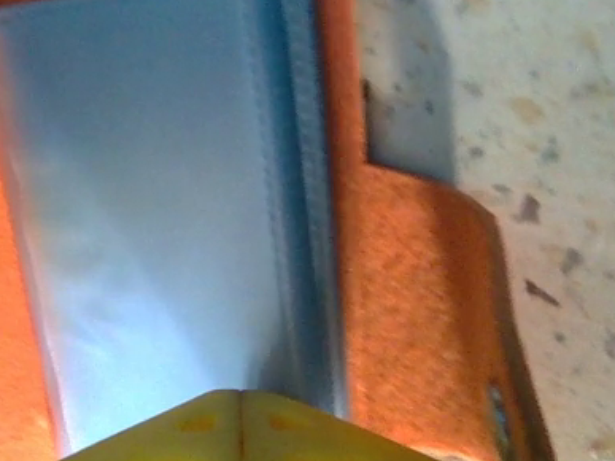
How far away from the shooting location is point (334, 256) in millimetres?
87

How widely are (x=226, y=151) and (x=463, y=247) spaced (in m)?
0.033

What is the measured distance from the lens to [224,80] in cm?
8.3

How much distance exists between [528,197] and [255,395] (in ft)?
0.145

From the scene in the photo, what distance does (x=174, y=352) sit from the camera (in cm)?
10.2

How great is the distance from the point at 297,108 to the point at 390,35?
0.015m

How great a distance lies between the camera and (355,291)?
8.8 cm

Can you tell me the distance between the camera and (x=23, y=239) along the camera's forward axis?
0.113 meters

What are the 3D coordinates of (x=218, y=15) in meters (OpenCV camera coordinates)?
(-0.012, -0.029, 0.080)

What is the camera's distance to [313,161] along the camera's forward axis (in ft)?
0.272

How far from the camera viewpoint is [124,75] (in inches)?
3.54

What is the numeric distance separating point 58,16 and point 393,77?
0.178 ft

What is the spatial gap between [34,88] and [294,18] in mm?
49

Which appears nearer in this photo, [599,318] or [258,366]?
[599,318]

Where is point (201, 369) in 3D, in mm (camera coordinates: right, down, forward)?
(-17, 22, 100)

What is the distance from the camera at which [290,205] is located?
84mm

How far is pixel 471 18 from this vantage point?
7.0 centimetres

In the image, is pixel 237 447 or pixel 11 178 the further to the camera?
pixel 11 178

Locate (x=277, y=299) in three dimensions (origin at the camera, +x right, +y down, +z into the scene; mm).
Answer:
(-4, 10, 89)

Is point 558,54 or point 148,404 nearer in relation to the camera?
point 558,54
